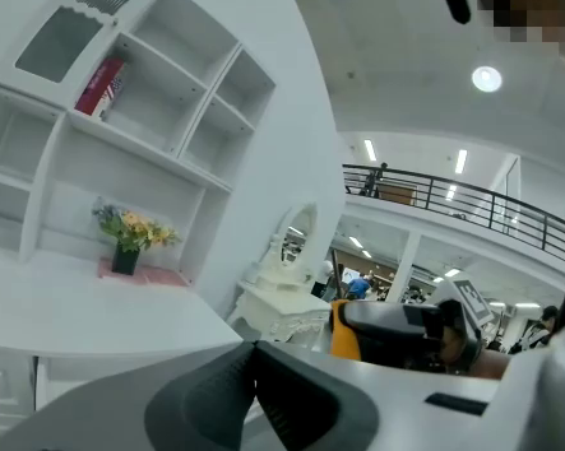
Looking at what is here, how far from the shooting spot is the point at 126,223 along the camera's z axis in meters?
0.523

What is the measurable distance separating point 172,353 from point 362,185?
5.387 m

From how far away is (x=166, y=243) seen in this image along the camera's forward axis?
2.257 ft

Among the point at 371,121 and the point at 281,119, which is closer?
the point at 281,119

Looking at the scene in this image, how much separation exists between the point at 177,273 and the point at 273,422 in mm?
1009

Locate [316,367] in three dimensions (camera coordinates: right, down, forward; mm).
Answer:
(17, 61, 71)

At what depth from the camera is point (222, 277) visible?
4.057ft

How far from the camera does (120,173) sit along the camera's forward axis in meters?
0.659

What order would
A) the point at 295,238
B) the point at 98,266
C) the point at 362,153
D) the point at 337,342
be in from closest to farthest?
1. the point at 337,342
2. the point at 98,266
3. the point at 295,238
4. the point at 362,153

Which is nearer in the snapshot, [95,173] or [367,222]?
[95,173]

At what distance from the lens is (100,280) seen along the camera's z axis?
1.592ft

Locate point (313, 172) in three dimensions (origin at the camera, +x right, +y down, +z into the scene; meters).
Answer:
(0.291, -0.500, 1.824)

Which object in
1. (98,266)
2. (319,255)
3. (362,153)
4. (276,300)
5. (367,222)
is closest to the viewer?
(98,266)

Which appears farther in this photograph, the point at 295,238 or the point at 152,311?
the point at 295,238

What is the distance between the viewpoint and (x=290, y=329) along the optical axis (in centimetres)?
123.2

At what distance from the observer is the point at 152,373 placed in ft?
0.176

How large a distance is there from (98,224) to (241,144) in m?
0.764

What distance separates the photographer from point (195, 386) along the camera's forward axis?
50 millimetres

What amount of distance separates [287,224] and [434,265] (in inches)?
196.19

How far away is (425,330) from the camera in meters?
0.135

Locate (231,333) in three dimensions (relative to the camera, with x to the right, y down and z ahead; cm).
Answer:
(-17.7, 38.7, 60.5)

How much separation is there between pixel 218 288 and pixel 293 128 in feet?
4.411

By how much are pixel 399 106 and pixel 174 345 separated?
624.9cm
